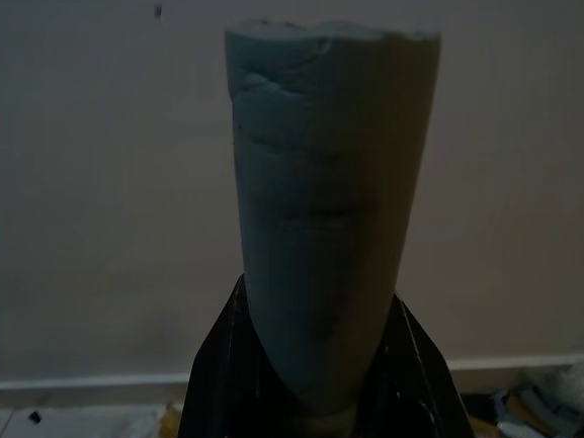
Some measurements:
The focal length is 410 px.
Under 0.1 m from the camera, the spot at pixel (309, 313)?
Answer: yes
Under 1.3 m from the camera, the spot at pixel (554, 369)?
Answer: yes
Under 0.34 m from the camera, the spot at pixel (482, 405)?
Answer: no
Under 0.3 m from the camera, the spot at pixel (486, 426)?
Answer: no
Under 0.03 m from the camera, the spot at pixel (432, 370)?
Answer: no
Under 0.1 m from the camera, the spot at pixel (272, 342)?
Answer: yes
